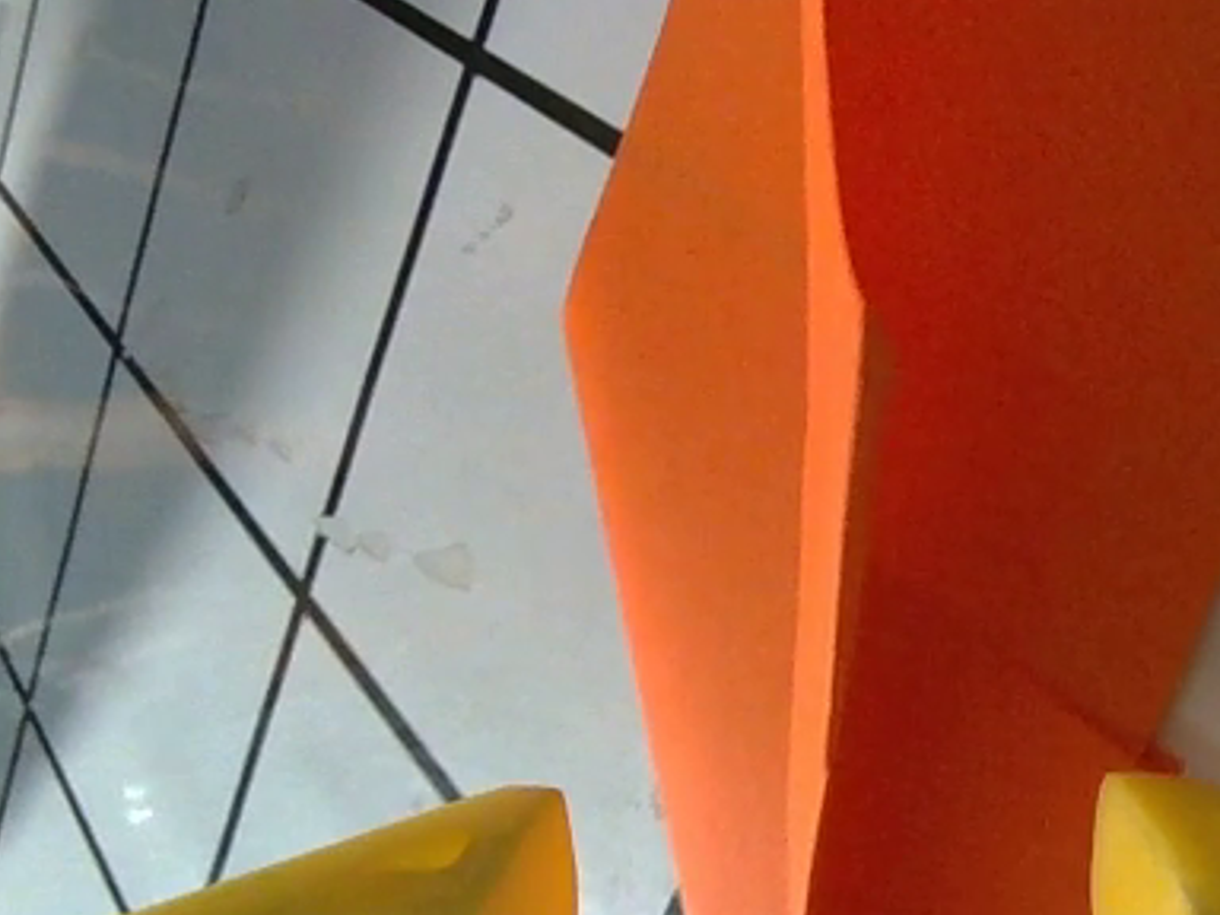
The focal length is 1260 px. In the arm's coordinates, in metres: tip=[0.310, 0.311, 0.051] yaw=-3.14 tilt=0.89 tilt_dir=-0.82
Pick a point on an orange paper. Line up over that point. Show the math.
Orange paper: at (1056, 246)
Going straight down, the gripper lands at: (1062, 780)
Error right in the image ~ 0.005 m
Error up in the image ~ 0.050 m
Image right, in the arm's axes = (cos(yaw), sin(yaw)) = (cos(-3.14), sin(-3.14)) = (-1.000, -0.002)
Image up, in the arm's axes = (-sin(yaw), cos(yaw)) = (0.002, -1.000)
Move = error right * image right + error up * image up = 0.005 * (-1.000, -0.002) + 0.050 * (0.002, -1.000) = (-0.005, -0.050) m
Goal = tip + move = (0.310, 0.311) + (-0.005, -0.050) = (0.305, 0.261) m
Distance to move = sqrt((-0.005)**2 + (-0.050)**2) = 0.050 m
Already lined up (within 0.02 m)? 0.050 >= 0.02, so no
